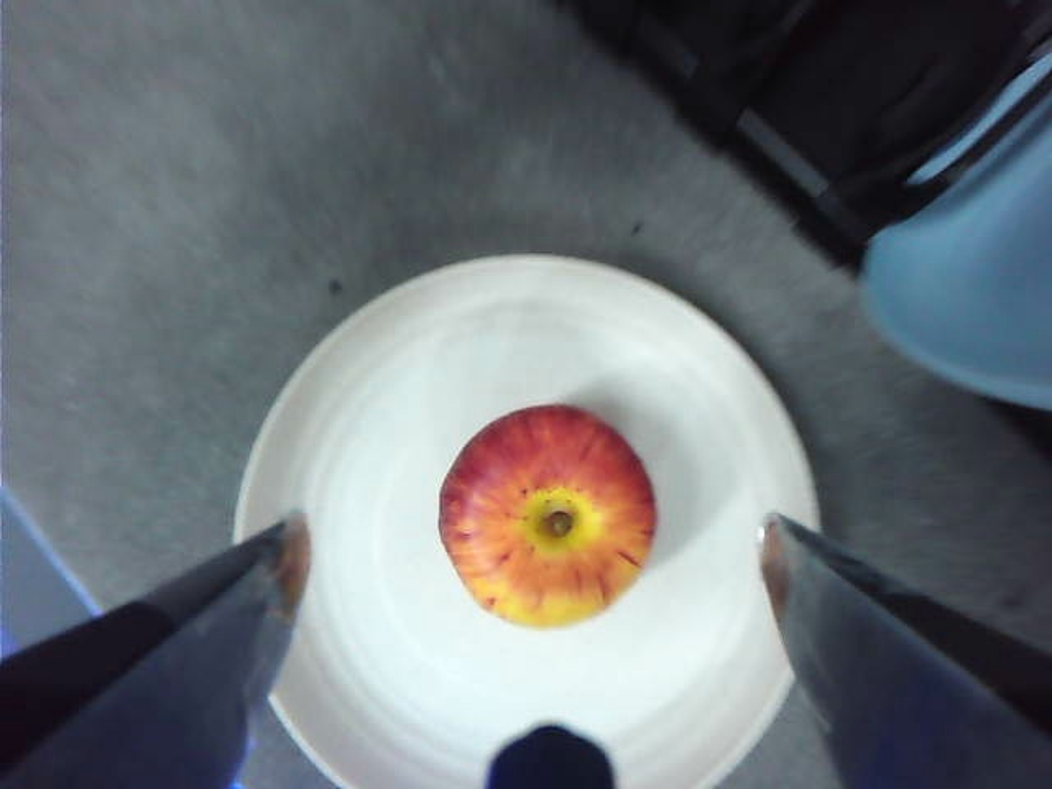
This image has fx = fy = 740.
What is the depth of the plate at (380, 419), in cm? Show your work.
True size ≈ 19.9 cm
Edges: (235, 521), (816, 521)
Apparent size = 816 - 235 = 581 px
Distance from the camera = focal length × true size / apparent size = 740 × 19.9 / 581 = 25.3 cm
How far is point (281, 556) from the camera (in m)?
0.115
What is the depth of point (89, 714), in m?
0.075
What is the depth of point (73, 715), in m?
0.073
